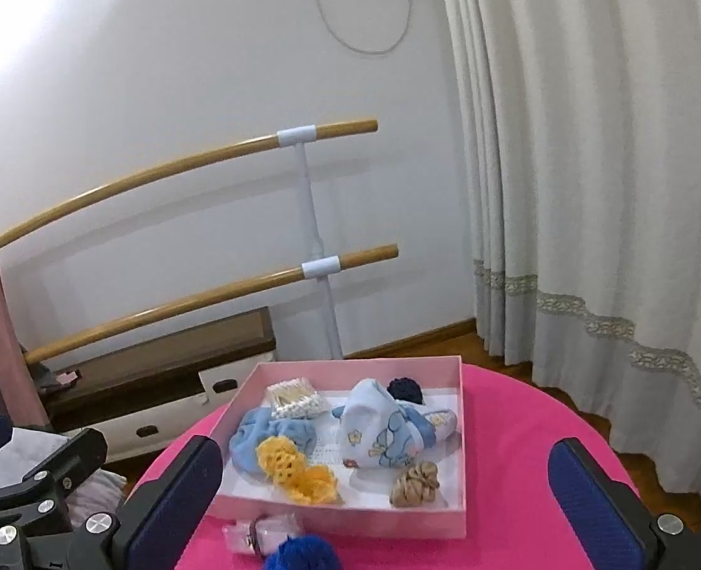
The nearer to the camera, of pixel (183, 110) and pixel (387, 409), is pixel (387, 409).
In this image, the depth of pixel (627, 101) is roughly 31.9 inches.
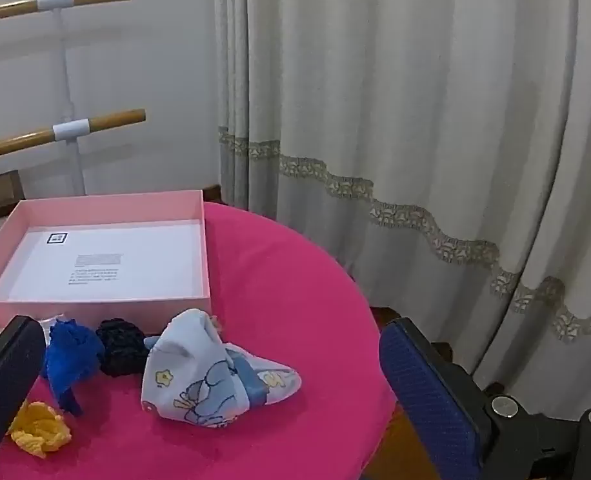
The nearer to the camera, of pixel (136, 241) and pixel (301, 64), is pixel (136, 241).
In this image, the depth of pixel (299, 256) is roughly 21.4 inches.
